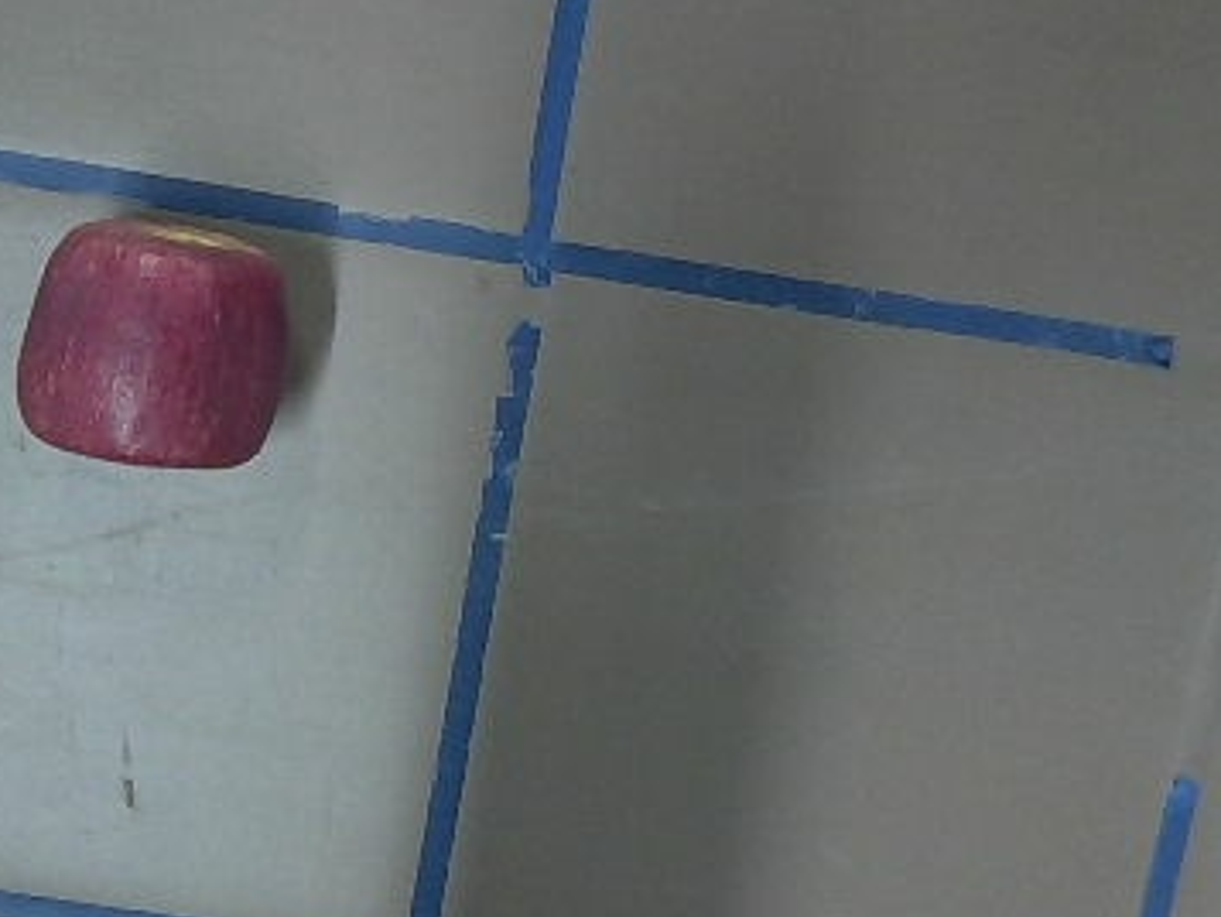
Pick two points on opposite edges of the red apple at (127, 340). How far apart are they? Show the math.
Real span ≈ 7.3 cm
Opposite edges: (29, 327), (287, 362)
Span in the image = √((287 - 29)² + (362 - 327)²) = 260 px
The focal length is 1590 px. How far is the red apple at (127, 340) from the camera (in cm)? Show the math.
Depth = focal length × real span / span in the image = 1590 × 7.3 / 260 = 44.6 cm
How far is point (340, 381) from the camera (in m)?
0.50
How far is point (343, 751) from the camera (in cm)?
51.7
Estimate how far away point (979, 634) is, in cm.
51.3
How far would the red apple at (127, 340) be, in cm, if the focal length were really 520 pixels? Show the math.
Depth = focal length × real span / span in the image = 520 × 7.3 / 260 = 14.6 cm
